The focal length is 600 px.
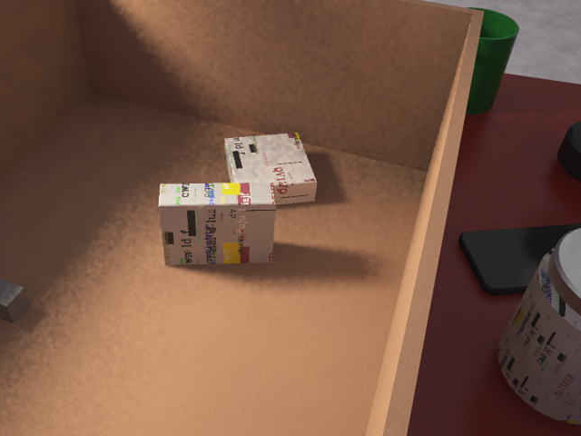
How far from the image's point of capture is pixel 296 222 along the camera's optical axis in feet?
1.805

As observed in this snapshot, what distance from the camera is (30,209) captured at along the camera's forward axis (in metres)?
0.539

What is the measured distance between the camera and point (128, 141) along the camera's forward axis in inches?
24.47

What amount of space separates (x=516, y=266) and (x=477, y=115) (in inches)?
9.57

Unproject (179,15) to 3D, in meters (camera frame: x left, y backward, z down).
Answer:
(0.108, -0.584, -0.196)

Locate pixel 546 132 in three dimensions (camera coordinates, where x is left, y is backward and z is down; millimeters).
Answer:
(-286, -688, -96)

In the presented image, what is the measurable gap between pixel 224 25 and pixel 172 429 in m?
0.370

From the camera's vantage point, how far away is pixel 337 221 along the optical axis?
0.555 metres

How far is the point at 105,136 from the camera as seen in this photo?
0.625 meters

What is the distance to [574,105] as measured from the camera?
0.733 meters

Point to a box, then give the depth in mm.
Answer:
[272,165], 568 mm

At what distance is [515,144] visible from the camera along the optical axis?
0.666m

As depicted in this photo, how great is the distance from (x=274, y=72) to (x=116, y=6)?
0.172m

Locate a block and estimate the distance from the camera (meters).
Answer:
(5, 301), 0.437 meters

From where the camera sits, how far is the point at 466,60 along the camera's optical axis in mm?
443

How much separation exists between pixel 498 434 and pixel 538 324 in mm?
83
